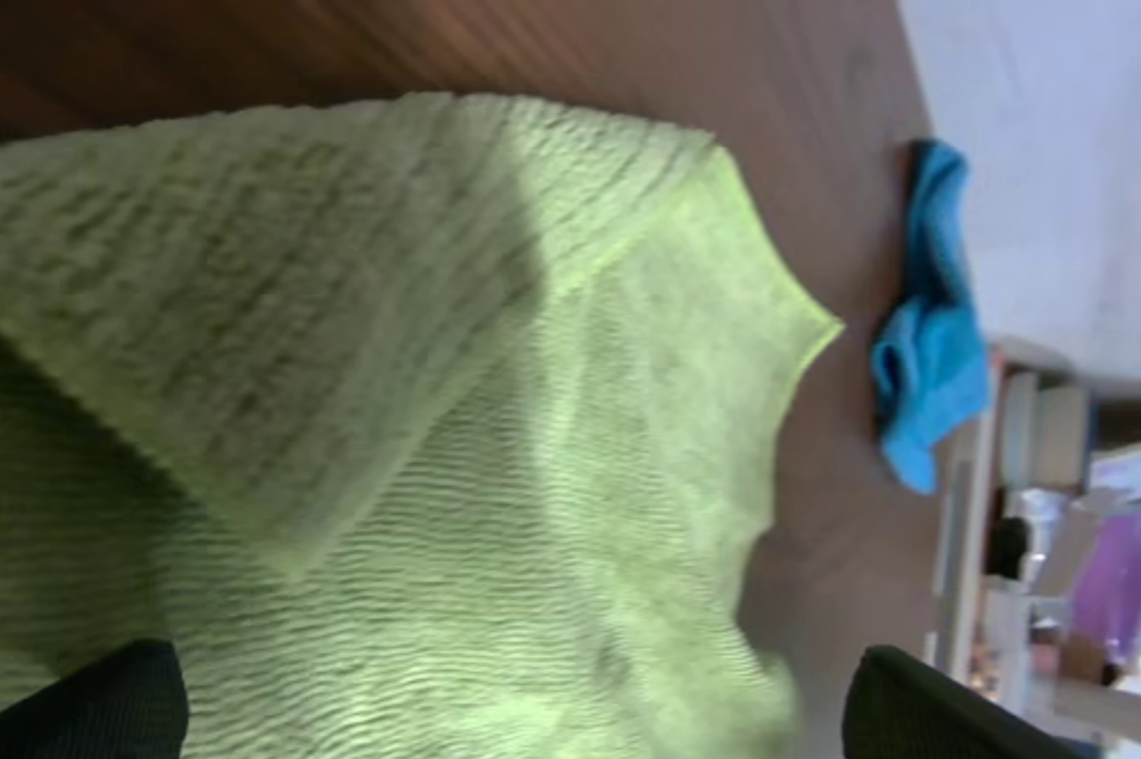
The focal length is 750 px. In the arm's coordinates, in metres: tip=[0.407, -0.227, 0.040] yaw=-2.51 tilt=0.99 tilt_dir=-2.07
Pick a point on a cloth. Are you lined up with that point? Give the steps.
Cloth: pixel (295, 389)
Where the gripper would land if lowered straight down: (277, 605)
Gap right in the image ≈ -0.011 m (measured in the arm's xy plane; from this camera angle, the point appears right of the landing spot)
Gap up in the image ≈ 0.036 m
Image right, in the arm's axes = (cos(yaw), sin(yaw)) = (cos(-2.51), sin(-2.51)) = (-0.807, -0.590)
Image up, in the arm's axes = (-sin(yaw), cos(yaw)) = (0.590, -0.807)
Move = gap right × image right + gap up × image up = -0.011 × (-0.807, -0.590) + 0.036 × (0.590, -0.807) = (0.030, -0.023) m
New position = tip + move = (0.407, -0.227) + (0.030, -0.023) = (0.437, -0.250) m
Distance to move = √(0.030² + (-0.023)²) = 0.038 m
Lined up (within 0.02 m)? 0.038 ≥ 0.02, so no
